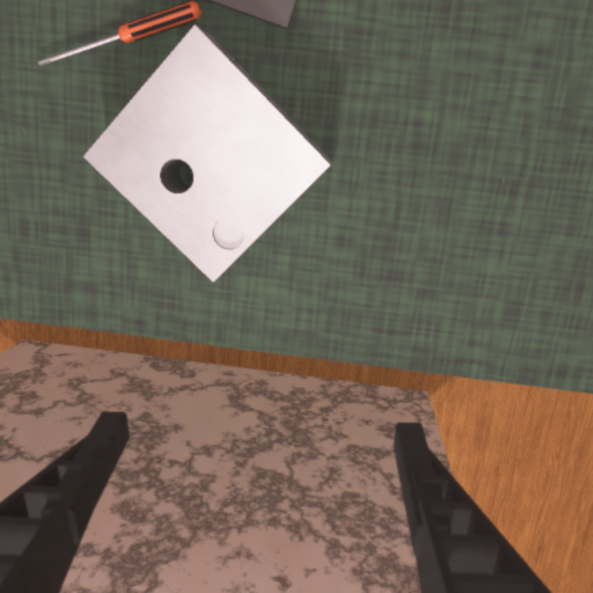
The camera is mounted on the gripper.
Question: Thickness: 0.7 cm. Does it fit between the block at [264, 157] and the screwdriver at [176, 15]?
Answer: Yes.

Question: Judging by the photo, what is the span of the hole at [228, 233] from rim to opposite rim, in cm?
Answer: 2.4 cm.

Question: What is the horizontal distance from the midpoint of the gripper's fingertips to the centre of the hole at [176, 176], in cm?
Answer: 11.3 cm.

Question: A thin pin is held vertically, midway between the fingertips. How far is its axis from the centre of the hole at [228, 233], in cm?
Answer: 6.9 cm.

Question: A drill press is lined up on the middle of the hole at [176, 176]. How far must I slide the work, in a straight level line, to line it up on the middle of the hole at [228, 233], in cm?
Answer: 5.6 cm.

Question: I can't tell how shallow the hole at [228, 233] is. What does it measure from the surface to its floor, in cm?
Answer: 0.4 cm.

